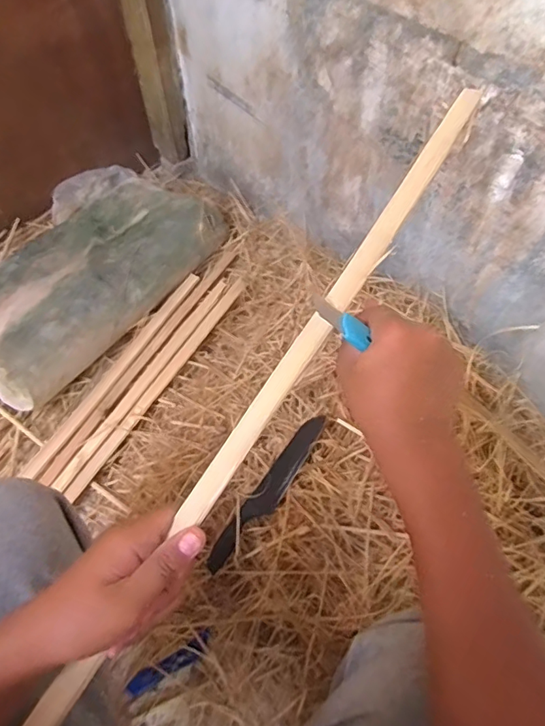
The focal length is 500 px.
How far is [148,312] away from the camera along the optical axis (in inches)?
41.39

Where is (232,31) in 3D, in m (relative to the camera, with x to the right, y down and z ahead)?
(-0.074, -0.614, 0.902)

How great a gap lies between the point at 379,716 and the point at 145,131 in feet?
4.30

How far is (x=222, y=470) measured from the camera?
35.9 centimetres

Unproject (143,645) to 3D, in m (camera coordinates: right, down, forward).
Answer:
(-0.200, 0.437, 0.774)

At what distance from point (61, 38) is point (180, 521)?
3.621 feet

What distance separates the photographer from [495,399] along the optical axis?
2.682ft

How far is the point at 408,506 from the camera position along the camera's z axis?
1.144ft

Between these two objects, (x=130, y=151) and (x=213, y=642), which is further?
(x=130, y=151)

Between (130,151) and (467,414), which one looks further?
(130,151)

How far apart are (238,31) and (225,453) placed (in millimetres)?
852

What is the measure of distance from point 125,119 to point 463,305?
3.078 ft

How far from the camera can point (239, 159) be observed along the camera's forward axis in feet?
3.75

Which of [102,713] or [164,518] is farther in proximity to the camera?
[102,713]

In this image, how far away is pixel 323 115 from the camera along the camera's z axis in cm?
83.9

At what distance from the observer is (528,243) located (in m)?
0.67

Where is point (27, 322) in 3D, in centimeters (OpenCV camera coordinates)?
(-47.7, -8.0, 95.2)

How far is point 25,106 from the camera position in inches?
42.32

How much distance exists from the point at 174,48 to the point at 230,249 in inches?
17.49

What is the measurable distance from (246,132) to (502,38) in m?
0.63

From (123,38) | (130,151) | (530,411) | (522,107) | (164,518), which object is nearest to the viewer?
(164,518)

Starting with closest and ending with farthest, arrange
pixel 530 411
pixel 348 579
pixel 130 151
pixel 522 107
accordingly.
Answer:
pixel 522 107 → pixel 348 579 → pixel 530 411 → pixel 130 151

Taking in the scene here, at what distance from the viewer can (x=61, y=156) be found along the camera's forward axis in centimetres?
119.5
